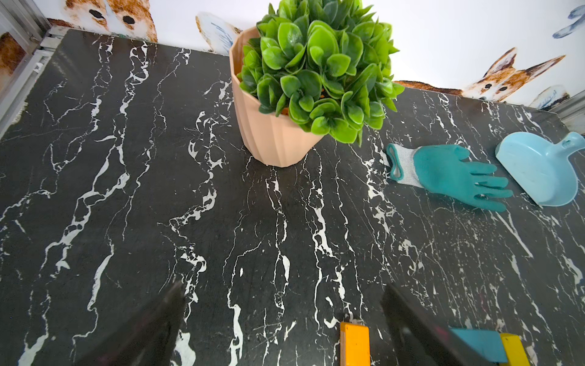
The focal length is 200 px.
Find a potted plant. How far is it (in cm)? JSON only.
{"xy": [300, 95], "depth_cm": 16.9}
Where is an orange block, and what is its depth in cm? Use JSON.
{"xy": [354, 344], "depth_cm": 22.1}
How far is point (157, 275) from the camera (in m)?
0.22
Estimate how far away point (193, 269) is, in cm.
22.8
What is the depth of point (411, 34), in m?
0.38
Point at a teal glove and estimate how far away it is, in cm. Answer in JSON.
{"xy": [450, 174], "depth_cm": 33.3}
